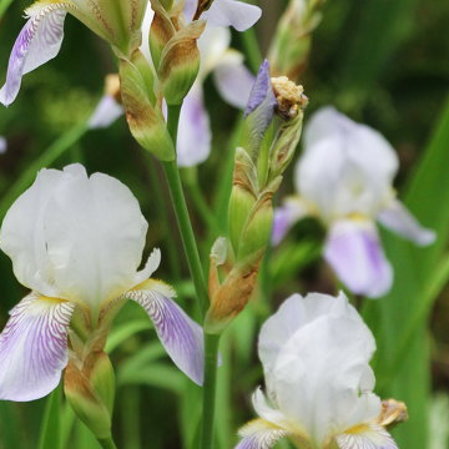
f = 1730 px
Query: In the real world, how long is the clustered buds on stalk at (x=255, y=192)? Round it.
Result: roughly 5 inches
